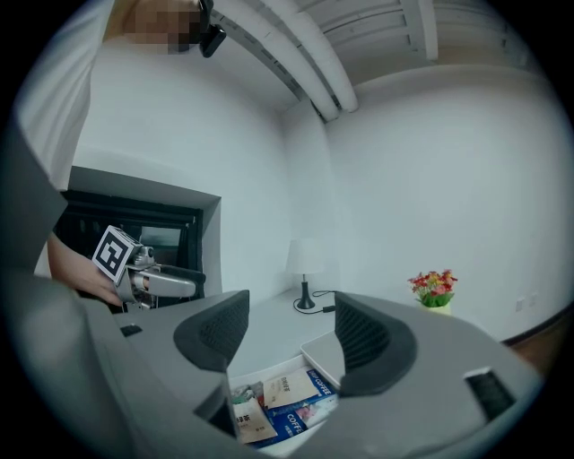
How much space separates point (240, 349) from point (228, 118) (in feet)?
4.114

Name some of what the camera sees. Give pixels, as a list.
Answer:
- packets (285, 393)

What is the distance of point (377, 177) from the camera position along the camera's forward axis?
36.24 inches

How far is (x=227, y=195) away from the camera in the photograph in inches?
27.33

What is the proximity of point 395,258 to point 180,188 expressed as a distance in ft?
4.428

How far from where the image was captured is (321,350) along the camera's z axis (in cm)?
24.3

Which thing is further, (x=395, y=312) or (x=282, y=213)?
(x=282, y=213)

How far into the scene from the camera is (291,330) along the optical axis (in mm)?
457

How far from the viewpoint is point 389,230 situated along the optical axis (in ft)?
2.793

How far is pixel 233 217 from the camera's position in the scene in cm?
70.9

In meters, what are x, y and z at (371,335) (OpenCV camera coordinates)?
(0.049, 0.065, 0.060)

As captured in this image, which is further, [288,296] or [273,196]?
[273,196]

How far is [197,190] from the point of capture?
0.560 metres

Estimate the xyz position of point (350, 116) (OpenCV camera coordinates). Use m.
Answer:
(0.612, -1.113, 1.058)

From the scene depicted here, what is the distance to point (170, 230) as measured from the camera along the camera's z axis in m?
0.679

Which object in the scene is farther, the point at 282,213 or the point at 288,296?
the point at 282,213

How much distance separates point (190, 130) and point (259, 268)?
891mm

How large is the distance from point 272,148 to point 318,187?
1.821ft
